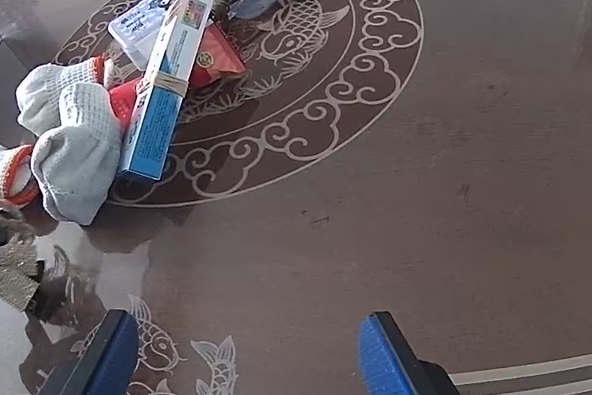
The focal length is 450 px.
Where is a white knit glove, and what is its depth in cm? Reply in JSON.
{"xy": [74, 158], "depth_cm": 27.4}
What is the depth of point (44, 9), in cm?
53.2
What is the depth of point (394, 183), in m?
0.261
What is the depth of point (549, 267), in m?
0.207
